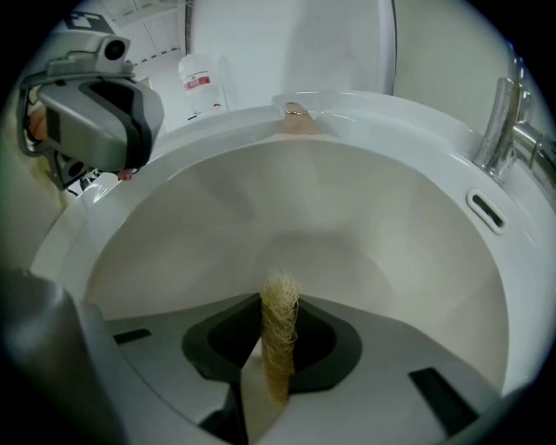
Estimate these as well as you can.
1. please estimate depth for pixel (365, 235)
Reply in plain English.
It's 5.2 inches away.
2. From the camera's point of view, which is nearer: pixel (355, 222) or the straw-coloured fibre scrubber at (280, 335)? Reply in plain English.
The straw-coloured fibre scrubber at (280, 335), I think.
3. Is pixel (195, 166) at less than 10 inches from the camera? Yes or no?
yes
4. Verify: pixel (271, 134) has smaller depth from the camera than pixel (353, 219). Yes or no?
no
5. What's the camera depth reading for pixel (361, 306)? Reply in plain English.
Close to 4.1 inches.
